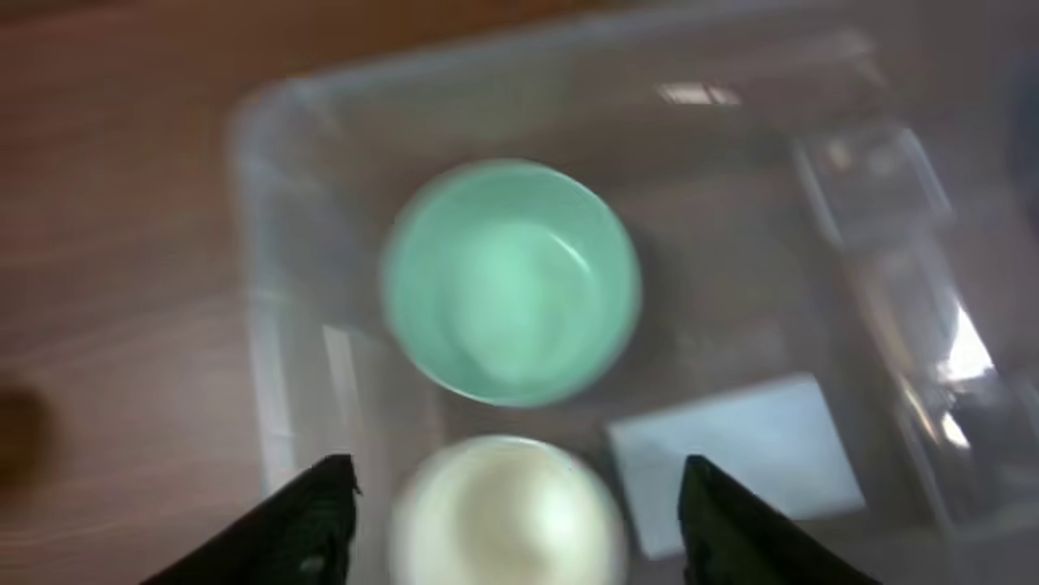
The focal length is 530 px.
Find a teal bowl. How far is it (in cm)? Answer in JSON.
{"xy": [513, 291], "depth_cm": 29.9}
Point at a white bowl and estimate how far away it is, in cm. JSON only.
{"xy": [507, 519], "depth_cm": 20.4}
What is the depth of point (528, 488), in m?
0.206
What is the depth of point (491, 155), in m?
0.279
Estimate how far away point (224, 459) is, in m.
0.306
